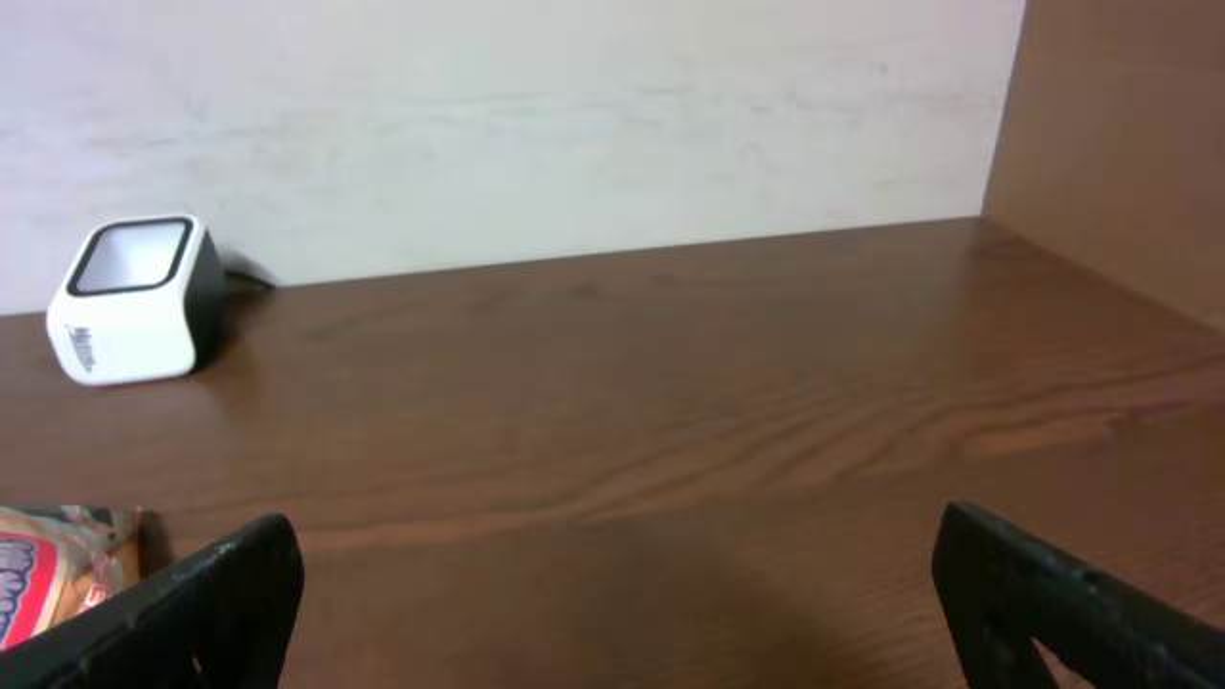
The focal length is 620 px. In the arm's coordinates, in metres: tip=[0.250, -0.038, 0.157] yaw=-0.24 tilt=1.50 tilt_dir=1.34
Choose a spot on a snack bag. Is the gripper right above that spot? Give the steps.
Snack bag: at (69, 554)
Spot straight below the gripper: below the image
Offset right in the image ~ -0.226 m
Offset up in the image ~ 0.110 m
Image right, in the arm's axes = (cos(yaw), sin(yaw)) = (cos(-0.24), sin(-0.24)) = (0.971, -0.238)
Image up, in the arm's axes = (-sin(yaw), cos(yaw)) = (0.238, 0.971)
Move = offset right * image right + offset up * image up = -0.226 * (0.971, -0.238) + 0.110 * (0.238, 0.971) = (-0.193, 0.161) m
Goal = tip + move = (0.250, -0.038) + (-0.193, 0.161) = (0.057, 0.123) m
Length of the move = sqrt((-0.193)**2 + 0.161**2) = 0.251 m
Lined up (within 0.02 m)? 0.251 >= 0.02, so no
